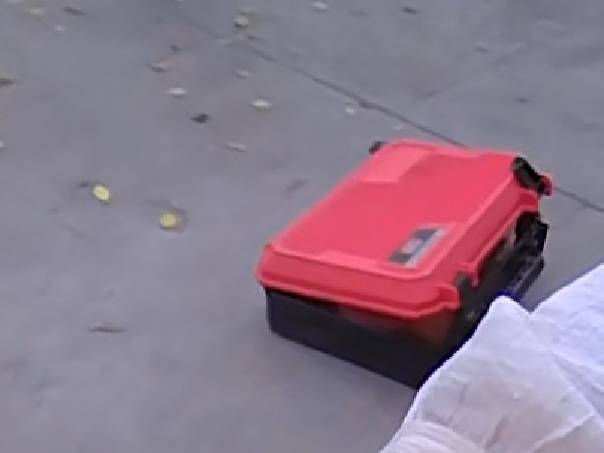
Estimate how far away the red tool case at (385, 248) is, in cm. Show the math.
Endpoints: (310, 348), (523, 157)
Physical span ≈ 35.7 cm
Apparent span = sqrt((523 - 310)^2 + (348 - 157)^2) = 286 px
Focal length ≈ 990 px
Distance = focal length * physical span / apparent span = 990 * 35.7 / 286 = 123.6 cm
